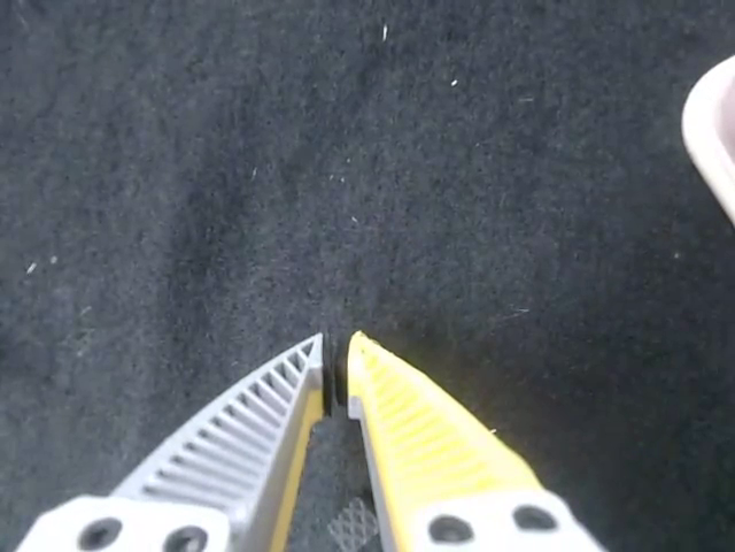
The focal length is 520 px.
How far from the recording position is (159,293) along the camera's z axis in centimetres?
15.9

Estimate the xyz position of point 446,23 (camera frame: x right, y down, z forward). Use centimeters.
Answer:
(2.4, -7.5, 15.6)

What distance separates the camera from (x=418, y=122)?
15.4cm

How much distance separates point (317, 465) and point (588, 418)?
7.4 centimetres

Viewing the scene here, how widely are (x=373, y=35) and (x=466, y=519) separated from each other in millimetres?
137

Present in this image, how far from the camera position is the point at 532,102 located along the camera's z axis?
14.9 cm

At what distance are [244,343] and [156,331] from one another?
0.028 metres

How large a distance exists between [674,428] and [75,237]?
0.183 meters

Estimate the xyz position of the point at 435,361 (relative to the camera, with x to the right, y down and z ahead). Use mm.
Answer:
(20, 24, 146)

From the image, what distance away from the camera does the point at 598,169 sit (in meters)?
0.144

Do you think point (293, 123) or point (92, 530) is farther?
point (293, 123)

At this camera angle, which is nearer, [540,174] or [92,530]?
[92,530]

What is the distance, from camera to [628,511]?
0.132m

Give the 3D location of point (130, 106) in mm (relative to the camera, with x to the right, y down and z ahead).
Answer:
(-77, -55, 169)

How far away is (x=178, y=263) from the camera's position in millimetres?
159

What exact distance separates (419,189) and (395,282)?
28 millimetres

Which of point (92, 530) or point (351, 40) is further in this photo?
point (351, 40)

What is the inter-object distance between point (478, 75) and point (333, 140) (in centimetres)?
4.7

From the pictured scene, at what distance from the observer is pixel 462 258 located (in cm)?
14.7

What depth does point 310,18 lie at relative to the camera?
16.2cm

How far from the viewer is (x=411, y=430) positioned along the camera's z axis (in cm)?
9.8
